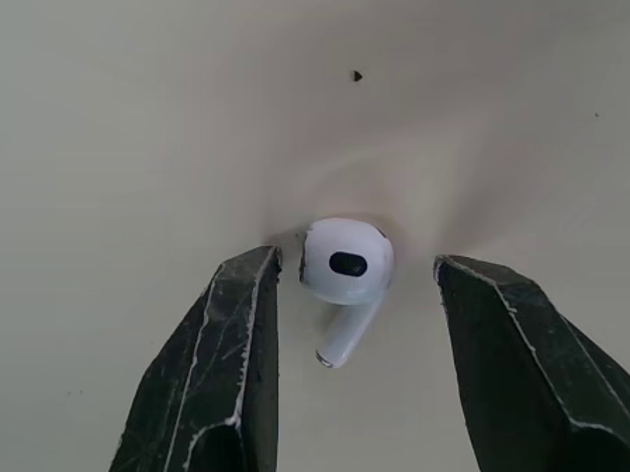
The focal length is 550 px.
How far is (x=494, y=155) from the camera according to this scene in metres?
0.099

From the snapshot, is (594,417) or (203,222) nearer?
(594,417)

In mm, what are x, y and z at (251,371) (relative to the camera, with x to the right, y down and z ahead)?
(-8, 16, 67)

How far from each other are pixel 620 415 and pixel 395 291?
53 millimetres

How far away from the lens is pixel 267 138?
99mm

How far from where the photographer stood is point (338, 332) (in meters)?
0.111

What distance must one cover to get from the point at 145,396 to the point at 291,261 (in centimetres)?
4.8

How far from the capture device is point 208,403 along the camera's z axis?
0.063 metres

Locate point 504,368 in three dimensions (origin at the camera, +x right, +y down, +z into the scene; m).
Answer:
(0.025, 0.017, 0.072)

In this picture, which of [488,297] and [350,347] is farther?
[350,347]

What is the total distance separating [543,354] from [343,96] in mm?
53

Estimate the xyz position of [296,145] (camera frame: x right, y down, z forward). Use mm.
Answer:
(-3, -16, 99)

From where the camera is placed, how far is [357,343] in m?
0.111

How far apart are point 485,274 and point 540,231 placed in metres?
0.029

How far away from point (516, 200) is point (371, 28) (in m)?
0.042

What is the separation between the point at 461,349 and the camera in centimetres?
8.7

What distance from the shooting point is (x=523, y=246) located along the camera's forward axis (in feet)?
0.347

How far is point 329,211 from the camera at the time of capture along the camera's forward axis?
10.4 centimetres

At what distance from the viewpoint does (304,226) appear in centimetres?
10.6

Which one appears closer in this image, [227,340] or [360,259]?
[227,340]

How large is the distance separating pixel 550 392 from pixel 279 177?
0.193 ft
